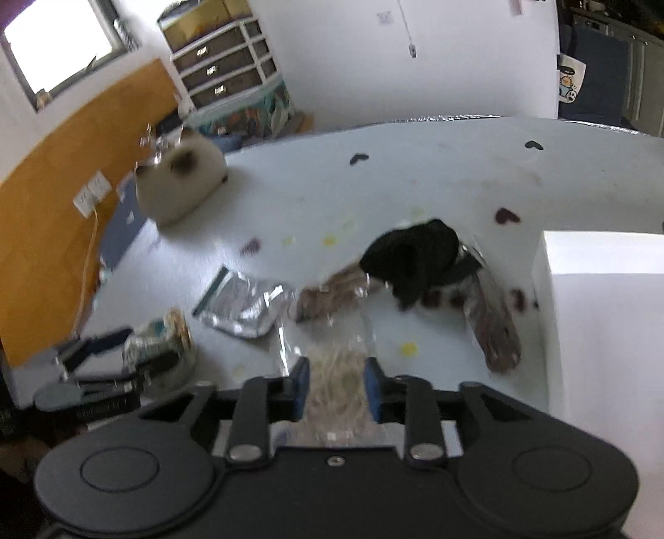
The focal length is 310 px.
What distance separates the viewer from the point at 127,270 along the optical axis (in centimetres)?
44.0

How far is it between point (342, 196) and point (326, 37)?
1026mm

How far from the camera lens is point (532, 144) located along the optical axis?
1.119ft

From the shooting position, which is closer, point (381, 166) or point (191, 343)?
point (191, 343)

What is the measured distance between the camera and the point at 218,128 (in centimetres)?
100.0

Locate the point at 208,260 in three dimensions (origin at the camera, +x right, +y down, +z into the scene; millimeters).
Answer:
(-168, -36, 376)

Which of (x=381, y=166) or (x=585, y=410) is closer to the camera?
(x=585, y=410)

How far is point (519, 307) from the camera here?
22.4cm

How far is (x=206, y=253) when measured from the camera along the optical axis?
0.385 meters

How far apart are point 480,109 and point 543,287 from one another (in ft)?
3.928

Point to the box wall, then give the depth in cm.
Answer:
(602, 332), 17.9 cm

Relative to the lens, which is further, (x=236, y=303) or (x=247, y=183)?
(x=247, y=183)

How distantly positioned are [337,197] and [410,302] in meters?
0.184

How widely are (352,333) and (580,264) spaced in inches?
8.34

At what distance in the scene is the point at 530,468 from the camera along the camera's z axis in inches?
1.75

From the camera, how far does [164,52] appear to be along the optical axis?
3.168 ft

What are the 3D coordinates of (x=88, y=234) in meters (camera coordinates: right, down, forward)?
(-0.896, -0.190, 0.824)

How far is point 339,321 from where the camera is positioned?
0.265m
